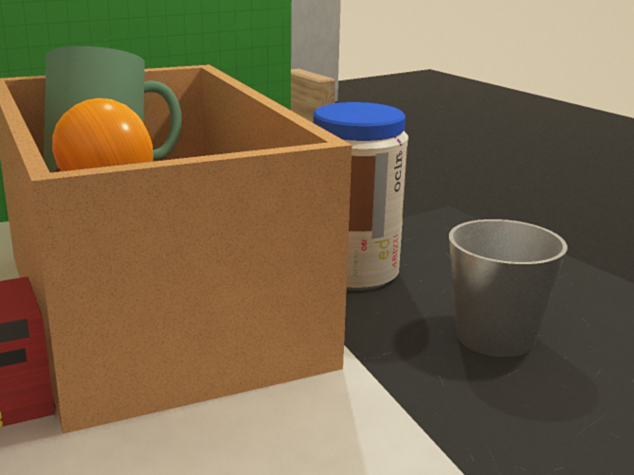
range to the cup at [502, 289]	579 mm
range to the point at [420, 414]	538 mm
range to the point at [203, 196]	491 mm
